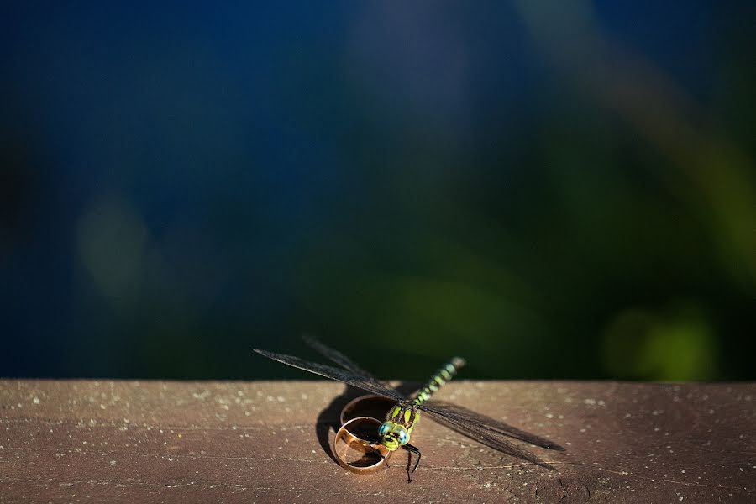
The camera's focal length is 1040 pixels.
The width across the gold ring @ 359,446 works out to 2 centimetres.
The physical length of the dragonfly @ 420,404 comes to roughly 11 centimetres.
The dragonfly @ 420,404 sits 36 centimetres from the camera.
